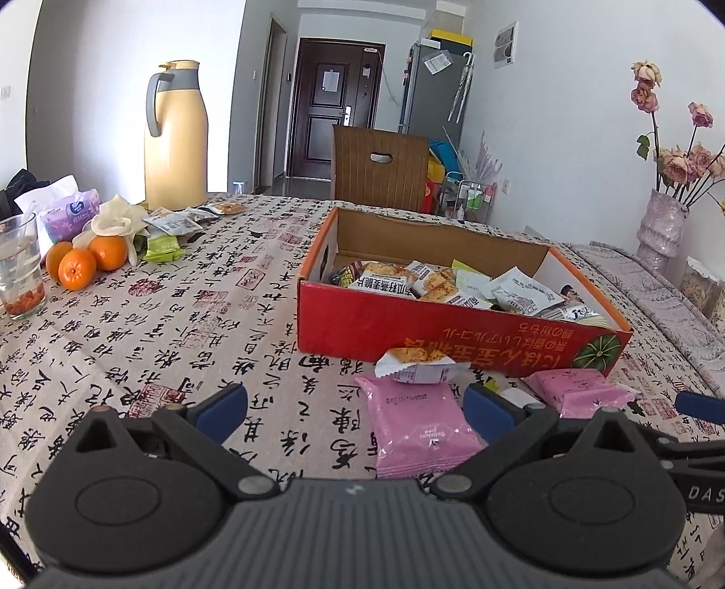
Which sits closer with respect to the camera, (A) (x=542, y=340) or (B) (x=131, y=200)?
(A) (x=542, y=340)

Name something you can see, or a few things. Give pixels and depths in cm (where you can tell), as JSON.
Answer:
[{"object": "pink packet", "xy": [419, 431], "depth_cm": 20.3}, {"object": "tissue pack", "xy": [68, 215]}, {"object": "yellow thermos", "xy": [175, 136], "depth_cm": 51.4}, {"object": "glass", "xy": [18, 267]}, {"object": "red cardboard box", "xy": [408, 326], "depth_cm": 26.0}, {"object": "white cracker packet", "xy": [415, 365], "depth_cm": 21.4}]

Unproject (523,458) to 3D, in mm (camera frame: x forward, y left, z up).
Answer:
(68, -40, -37)

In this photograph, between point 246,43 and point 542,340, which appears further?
point 246,43

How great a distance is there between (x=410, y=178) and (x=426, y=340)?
43.74 inches

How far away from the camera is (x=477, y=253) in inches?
17.90

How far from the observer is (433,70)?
8.033 ft

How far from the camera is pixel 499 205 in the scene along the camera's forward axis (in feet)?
6.30

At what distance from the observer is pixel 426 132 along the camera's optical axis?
2.77 meters

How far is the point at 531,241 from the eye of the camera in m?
0.73

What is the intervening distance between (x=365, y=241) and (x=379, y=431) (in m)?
0.30

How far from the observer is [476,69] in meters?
2.31

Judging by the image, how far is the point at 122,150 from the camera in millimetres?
2314

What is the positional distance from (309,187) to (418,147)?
2.96 m

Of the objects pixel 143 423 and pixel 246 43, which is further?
pixel 246 43

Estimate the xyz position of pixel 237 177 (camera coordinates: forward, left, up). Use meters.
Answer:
(2.802, 1.083, 1.144)

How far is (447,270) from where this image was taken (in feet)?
1.43

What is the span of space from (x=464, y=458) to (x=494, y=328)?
0.11 meters
